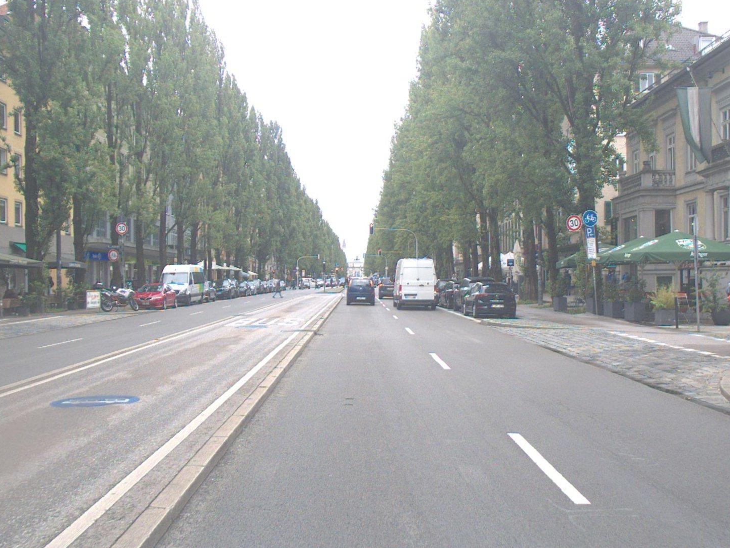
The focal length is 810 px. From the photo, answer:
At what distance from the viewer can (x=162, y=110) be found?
209 feet

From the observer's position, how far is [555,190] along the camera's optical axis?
34.5 metres

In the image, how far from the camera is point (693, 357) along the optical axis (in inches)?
597

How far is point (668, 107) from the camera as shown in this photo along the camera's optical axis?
1684 inches

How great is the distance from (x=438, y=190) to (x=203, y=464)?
65.3 m

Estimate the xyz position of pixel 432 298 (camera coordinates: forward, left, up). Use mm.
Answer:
(41108, -3408, -1194)

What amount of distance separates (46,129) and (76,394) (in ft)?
109

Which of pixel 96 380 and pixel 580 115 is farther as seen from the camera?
pixel 580 115

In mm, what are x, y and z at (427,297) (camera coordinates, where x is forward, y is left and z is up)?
(41064, -3156, -1152)

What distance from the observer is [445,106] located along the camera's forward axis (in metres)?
50.2

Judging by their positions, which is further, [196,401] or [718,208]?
[718,208]

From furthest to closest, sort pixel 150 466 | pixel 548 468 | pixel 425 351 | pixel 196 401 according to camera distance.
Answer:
pixel 425 351, pixel 196 401, pixel 548 468, pixel 150 466

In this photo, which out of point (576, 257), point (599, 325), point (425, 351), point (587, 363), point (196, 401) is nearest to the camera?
point (196, 401)

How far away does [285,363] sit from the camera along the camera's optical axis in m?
13.8

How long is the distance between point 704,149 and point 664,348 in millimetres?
17231

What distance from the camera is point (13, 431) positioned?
7.72 metres

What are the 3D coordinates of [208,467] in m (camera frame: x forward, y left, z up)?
(6.18, 1.19, -1.40)

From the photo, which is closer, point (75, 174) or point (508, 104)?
point (508, 104)

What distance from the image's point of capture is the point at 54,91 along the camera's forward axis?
42.4 metres

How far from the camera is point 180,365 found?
44.3 feet

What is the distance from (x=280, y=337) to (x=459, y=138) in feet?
132

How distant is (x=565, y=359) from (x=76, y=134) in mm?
31096

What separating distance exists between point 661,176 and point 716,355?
30.2m
